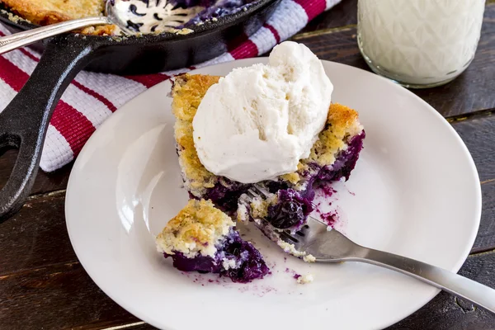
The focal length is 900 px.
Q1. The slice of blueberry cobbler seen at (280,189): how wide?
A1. 9.2 centimetres

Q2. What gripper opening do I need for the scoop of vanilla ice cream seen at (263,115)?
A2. 7.8 centimetres

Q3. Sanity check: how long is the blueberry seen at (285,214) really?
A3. 1.9 centimetres

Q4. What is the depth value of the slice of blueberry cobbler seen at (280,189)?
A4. 46.9 centimetres

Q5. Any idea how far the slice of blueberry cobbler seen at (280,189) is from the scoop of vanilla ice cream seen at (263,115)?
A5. 4.6 centimetres

